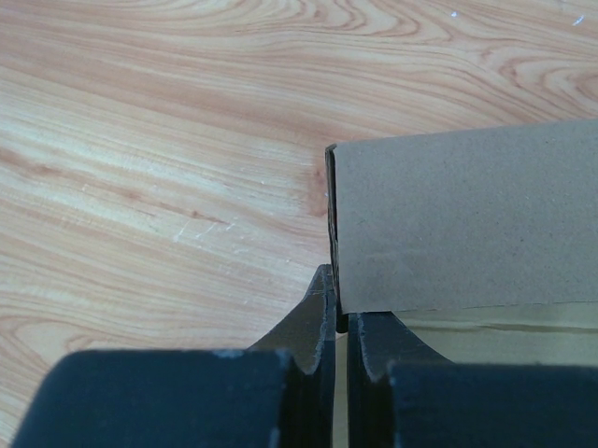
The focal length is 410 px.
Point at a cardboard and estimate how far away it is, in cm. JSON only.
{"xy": [574, 210], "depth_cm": 9.7}
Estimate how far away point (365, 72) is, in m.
0.215
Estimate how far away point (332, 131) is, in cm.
21.1
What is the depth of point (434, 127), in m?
0.207
